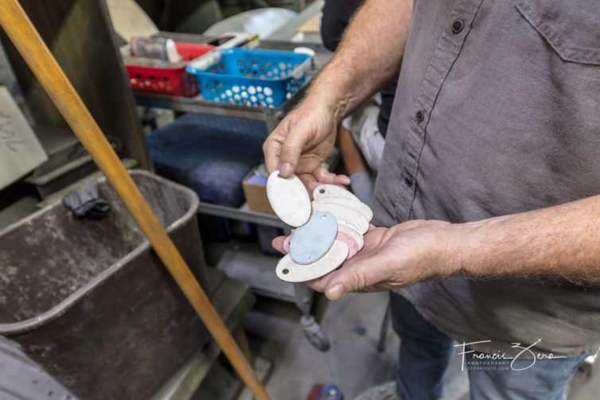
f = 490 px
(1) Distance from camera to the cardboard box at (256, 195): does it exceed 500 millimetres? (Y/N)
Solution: Y
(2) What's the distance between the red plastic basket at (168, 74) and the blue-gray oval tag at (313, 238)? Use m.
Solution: 0.57 metres
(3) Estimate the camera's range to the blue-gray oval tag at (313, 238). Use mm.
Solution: 692 millimetres
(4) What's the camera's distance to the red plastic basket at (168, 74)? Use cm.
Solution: 105 centimetres
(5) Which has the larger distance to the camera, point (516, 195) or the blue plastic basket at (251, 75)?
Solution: the blue plastic basket at (251, 75)
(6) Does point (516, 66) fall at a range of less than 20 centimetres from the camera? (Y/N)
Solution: N
